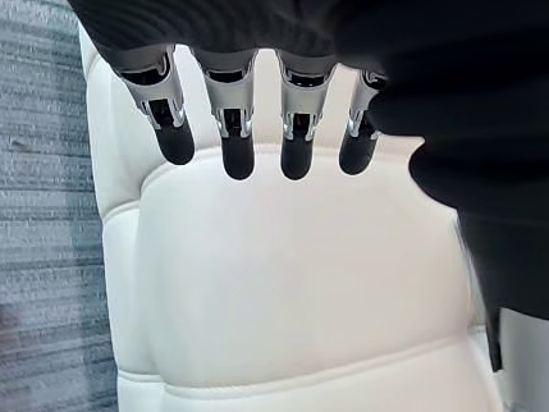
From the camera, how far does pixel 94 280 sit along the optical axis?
615 mm

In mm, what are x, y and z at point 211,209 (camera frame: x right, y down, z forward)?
(-55, 4, 354)

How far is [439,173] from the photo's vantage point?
0.059 m

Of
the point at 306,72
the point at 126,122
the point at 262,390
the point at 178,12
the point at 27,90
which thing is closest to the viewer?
the point at 178,12

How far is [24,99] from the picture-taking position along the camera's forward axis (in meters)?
0.639

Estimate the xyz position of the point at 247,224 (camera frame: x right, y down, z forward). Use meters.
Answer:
(-0.023, 0.017, 0.345)

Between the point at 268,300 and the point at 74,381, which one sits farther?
the point at 74,381

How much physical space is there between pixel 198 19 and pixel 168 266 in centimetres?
31.9

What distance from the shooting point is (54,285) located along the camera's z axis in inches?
23.24

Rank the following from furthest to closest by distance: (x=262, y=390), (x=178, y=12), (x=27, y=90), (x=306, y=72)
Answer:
1. (x=27, y=90)
2. (x=262, y=390)
3. (x=306, y=72)
4. (x=178, y=12)

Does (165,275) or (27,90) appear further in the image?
(27,90)

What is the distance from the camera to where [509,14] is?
43 millimetres

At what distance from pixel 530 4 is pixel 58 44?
782 mm

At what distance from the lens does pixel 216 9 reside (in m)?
0.074

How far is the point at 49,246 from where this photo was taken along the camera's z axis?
600 millimetres

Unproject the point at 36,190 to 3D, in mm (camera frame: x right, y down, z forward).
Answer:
(-349, -22, 613)

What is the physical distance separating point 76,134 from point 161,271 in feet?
1.279

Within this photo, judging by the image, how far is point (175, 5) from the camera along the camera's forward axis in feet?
0.243

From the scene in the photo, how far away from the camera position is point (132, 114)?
443mm

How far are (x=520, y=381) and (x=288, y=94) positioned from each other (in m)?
0.117

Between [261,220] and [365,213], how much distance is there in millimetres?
98

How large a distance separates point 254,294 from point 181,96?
0.223 meters

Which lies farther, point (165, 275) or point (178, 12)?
point (165, 275)
